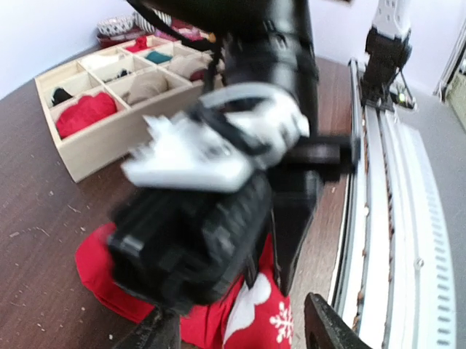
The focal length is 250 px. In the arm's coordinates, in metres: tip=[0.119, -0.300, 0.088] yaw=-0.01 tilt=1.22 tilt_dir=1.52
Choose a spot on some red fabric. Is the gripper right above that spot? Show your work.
Red fabric: pixel (91, 109)
Spot straight below the gripper: (242, 306)
Offset right in the picture ≈ -0.170 m
Offset up in the picture ≈ 0.194 m
Picture right, in the arm's axes = (cos(yaw), sin(yaw)) = (cos(-0.01), sin(-0.01)) = (1.000, -0.010)
Picture up, in the arm's axes = (-sin(yaw), cos(yaw)) = (0.010, 1.000)
Move = offset right * picture right + offset up * picture up = -0.170 * (1.000, -0.010) + 0.194 * (0.010, 1.000) = (-0.168, 0.196) m
New position = tip + move = (0.119, -0.300) + (-0.168, 0.196) = (-0.049, -0.104) m
Length of the move = sqrt((-0.168)^2 + 0.196^2) = 0.258 m
Lined up (within 0.02 m)? 0.258 >= 0.02, so no
